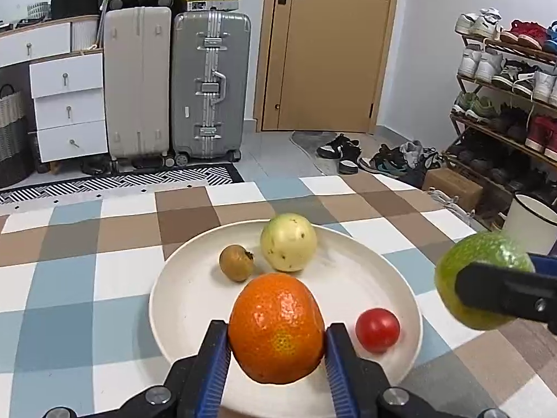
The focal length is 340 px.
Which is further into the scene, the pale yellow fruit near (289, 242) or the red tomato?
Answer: the pale yellow fruit
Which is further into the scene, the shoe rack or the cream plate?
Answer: the shoe rack
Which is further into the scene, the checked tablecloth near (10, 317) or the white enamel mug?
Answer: the white enamel mug
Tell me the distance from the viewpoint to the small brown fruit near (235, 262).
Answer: roughly 34.7cm
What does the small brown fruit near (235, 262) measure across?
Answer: roughly 3.6cm
